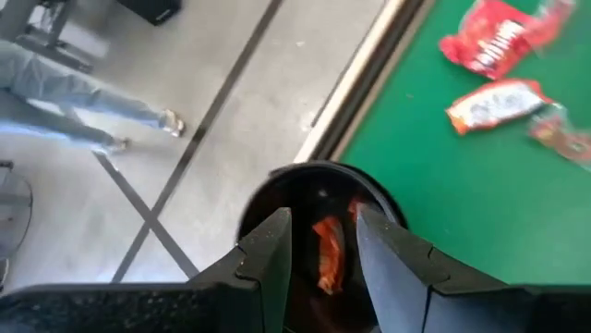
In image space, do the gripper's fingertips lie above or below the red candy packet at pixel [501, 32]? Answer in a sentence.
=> In the frame, the gripper's fingertips are below the red candy packet at pixel [501, 32].
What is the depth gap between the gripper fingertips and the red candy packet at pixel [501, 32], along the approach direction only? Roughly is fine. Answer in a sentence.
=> The forward offset of the red candy packet at pixel [501, 32] from the gripper's fingertips along the approach axis is 228 mm.
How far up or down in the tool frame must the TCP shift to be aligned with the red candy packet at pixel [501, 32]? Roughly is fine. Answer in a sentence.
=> The TCP, moving up or down in the gripper's frame to center on the red candy packet at pixel [501, 32], needs to go 83 mm up.
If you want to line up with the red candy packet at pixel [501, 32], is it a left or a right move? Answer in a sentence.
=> The lateral correction needed for the red candy packet at pixel [501, 32] is to the right.
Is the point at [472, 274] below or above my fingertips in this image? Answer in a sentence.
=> In the image, the point at [472, 274] is below the fingertips.
